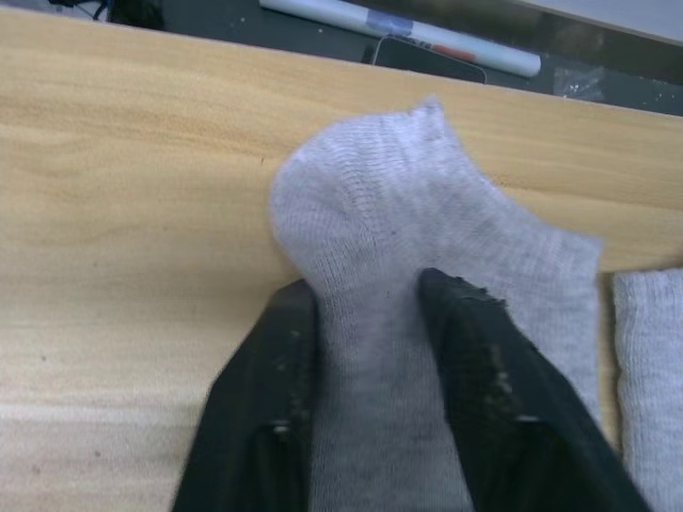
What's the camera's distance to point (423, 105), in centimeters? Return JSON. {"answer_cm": 11.3}
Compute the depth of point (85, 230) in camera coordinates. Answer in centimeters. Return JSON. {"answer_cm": 9.7}
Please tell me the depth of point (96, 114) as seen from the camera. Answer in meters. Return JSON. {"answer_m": 0.103}
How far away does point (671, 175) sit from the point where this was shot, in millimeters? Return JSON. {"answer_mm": 139}
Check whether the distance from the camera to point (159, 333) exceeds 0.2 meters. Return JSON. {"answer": false}
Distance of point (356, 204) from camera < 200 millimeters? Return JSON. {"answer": true}
